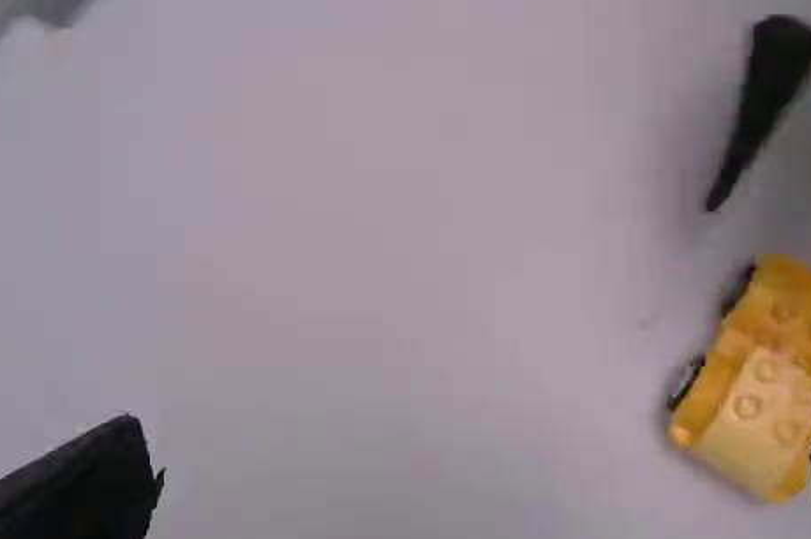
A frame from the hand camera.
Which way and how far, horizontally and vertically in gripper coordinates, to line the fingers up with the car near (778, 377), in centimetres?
11.4 cm to the right / 10.5 cm down.

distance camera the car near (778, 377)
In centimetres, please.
26.6 cm.

